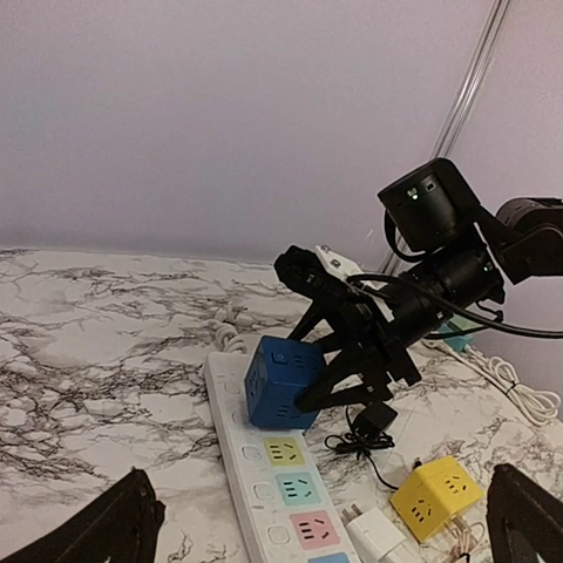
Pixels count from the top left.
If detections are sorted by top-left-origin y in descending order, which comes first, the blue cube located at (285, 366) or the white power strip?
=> the white power strip
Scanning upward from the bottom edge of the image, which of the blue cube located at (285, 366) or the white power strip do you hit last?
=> the blue cube
